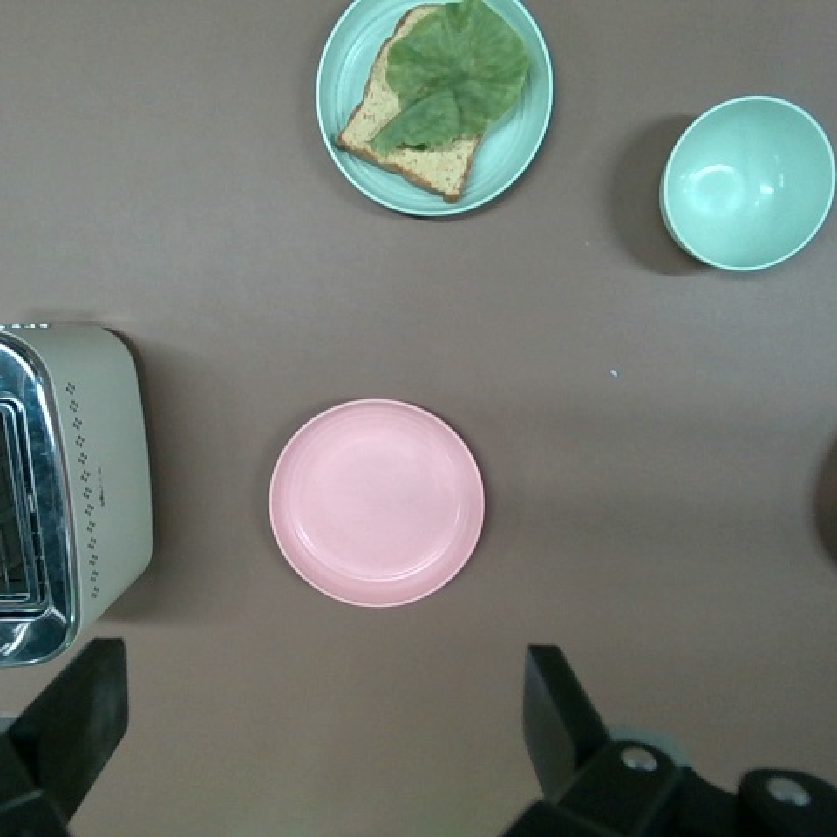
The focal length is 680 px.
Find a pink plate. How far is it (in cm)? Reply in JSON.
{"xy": [377, 503], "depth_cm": 64.1}
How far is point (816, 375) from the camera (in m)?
0.602
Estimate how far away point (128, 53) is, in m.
0.594
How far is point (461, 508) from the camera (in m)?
0.635
